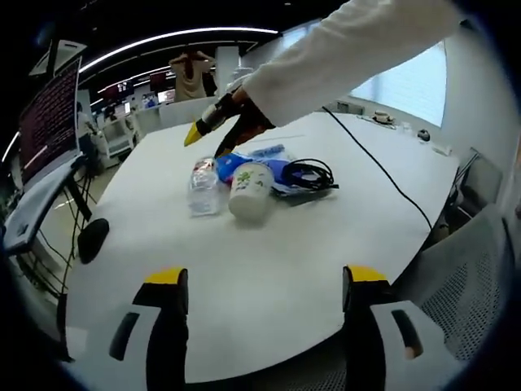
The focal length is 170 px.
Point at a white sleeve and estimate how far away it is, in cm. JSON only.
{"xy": [308, 64], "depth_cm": 18.4}
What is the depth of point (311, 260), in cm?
21.0
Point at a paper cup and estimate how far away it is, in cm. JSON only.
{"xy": [254, 179], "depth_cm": 26.2}
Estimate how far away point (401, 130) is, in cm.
111.8
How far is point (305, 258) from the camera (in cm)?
21.2
